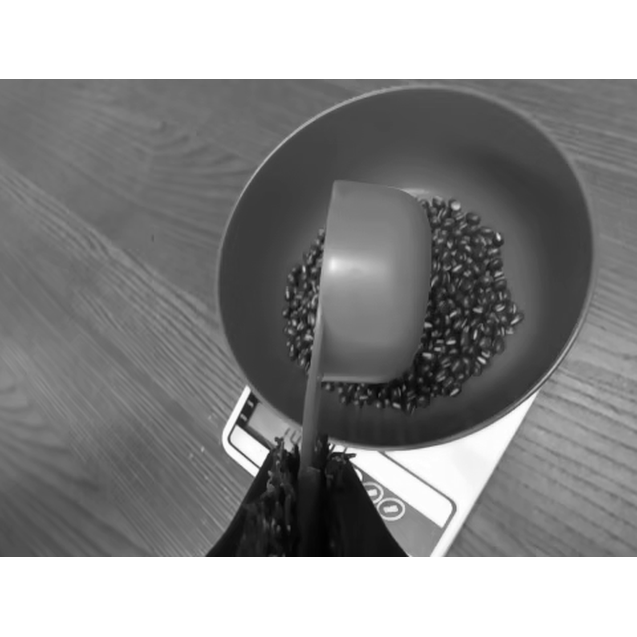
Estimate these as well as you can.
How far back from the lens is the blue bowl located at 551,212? 18.6 cm
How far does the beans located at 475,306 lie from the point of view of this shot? 21.8 cm
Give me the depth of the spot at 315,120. 21.5 cm
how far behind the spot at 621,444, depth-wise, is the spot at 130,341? 13.9 cm
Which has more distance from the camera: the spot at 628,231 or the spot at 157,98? the spot at 157,98
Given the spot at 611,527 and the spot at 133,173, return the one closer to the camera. the spot at 611,527
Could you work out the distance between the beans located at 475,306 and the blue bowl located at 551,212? 5.6 cm
